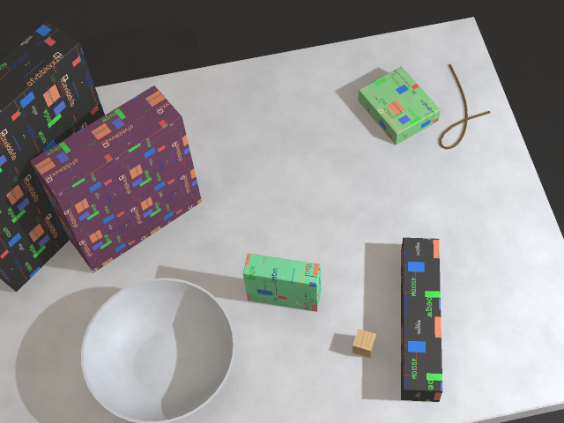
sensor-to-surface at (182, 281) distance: 1130 millimeters.
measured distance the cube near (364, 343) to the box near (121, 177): 347 millimeters.
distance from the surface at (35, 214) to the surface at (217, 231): 234 millimeters.
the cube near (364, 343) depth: 1112 millimeters.
